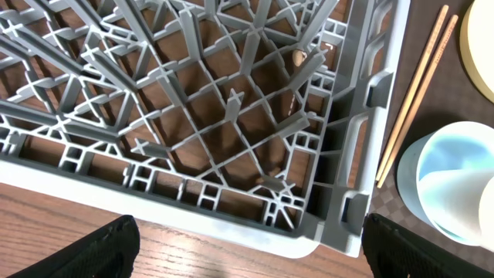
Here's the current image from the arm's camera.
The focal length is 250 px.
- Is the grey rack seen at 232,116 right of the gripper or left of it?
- Left
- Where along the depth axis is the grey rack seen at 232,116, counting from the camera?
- 245 millimeters
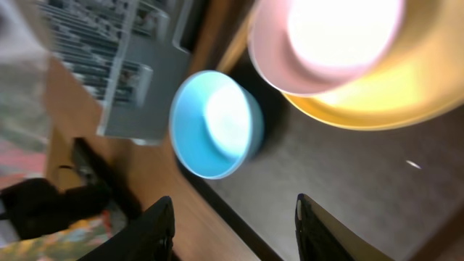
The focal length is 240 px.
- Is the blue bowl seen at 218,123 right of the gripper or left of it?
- Left
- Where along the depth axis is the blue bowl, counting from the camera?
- 311 millimeters
